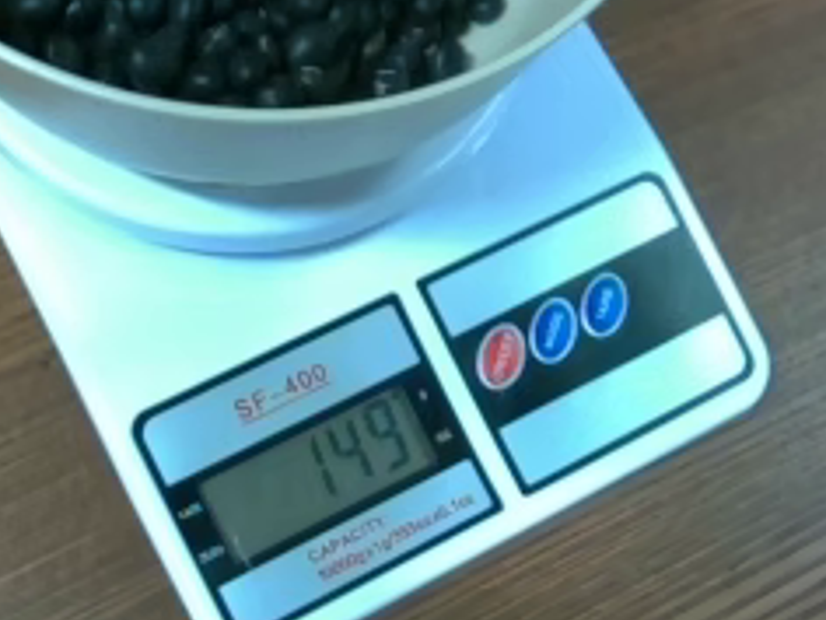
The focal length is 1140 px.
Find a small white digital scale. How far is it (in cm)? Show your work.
Position in the image: (379, 394)
Edge pixels: (68, 365), (625, 86)
Apparent size = √((625 − 68)² + (365 − 86)²) = 623 px
True size ≈ 15.0 cm
Distance from the camera = focal length × true size / apparent size = 1140 × 15.0 / 623 = 27.4 cm
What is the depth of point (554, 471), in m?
0.26
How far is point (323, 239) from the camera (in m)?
0.26
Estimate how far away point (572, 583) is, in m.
0.27
